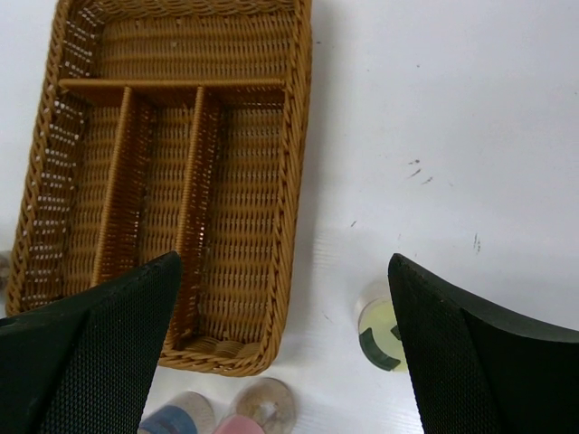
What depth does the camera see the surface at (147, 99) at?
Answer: Approx. 39.0 cm.
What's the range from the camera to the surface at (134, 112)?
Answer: Approx. 37.8 cm.
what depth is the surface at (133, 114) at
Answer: Approx. 37.6 cm.
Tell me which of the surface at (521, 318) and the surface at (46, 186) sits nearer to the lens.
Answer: The surface at (521, 318).
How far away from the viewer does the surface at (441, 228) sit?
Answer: Approx. 34.2 cm.
